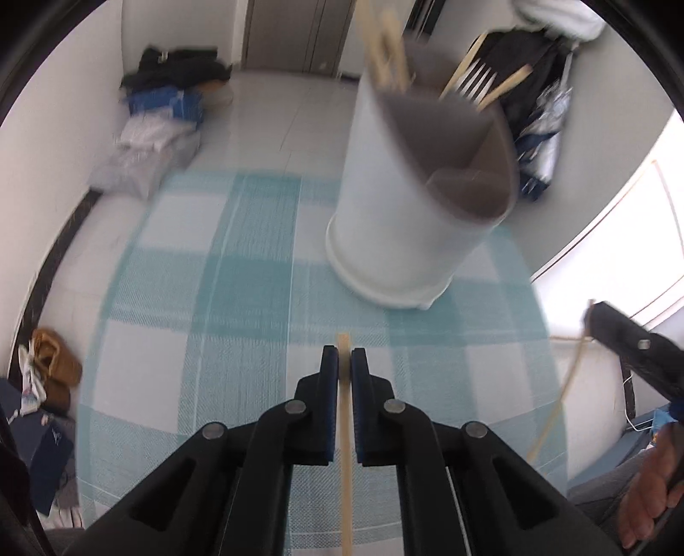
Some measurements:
Out of point [449, 258] and point [323, 133], closest to the camera is point [449, 258].
Seen from the camera, point [537, 380] lies at a depth of 20.8 centimeters.
The additional distance from the camera to point [333, 77], beyond point [187, 147], is 95.8 centimeters.
Of point [166, 412] and point [314, 320], the one with the larger depth is point [314, 320].
